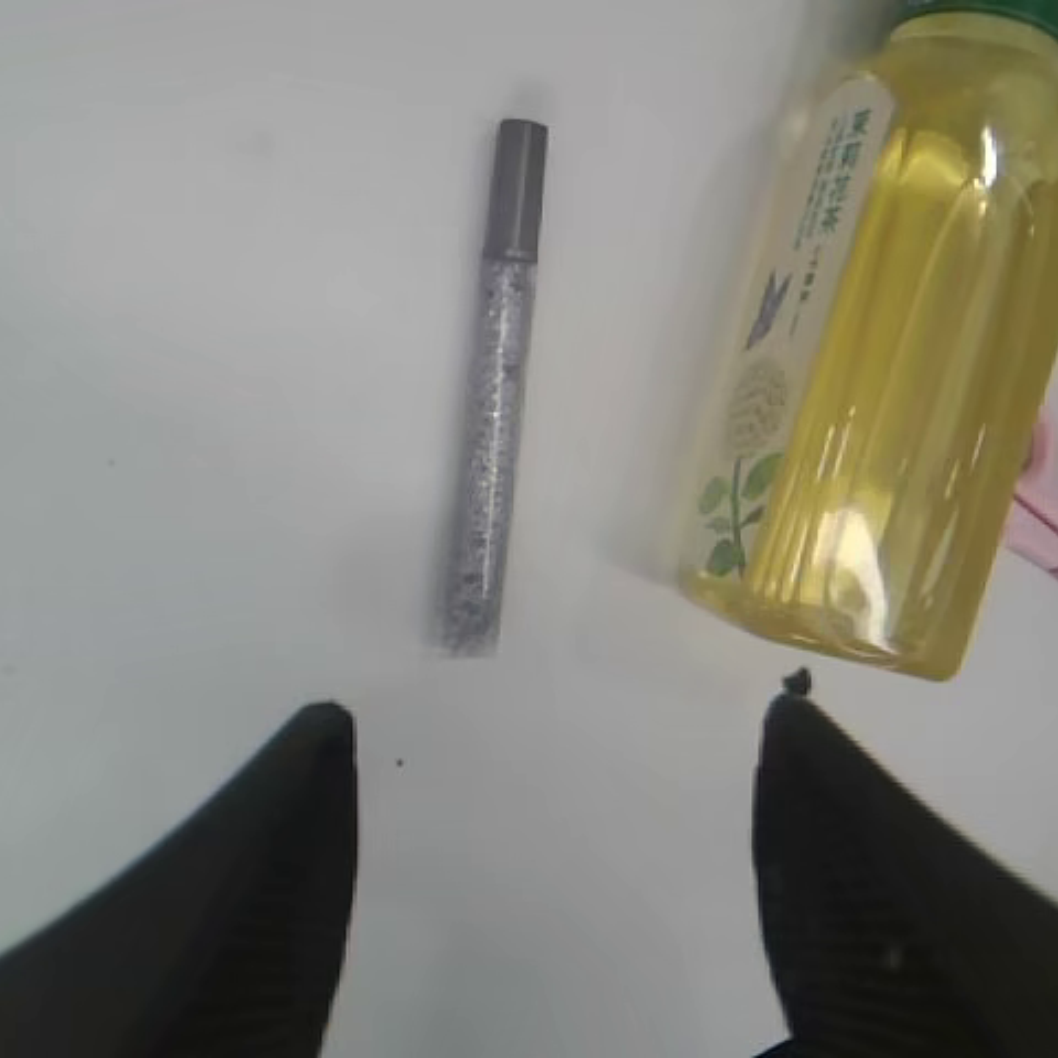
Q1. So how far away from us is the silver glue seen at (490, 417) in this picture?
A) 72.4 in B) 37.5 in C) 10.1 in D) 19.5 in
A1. C

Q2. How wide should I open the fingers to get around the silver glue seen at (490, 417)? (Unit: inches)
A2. 0.5 in.

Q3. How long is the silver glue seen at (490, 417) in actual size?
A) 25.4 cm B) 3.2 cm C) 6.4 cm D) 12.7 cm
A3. D

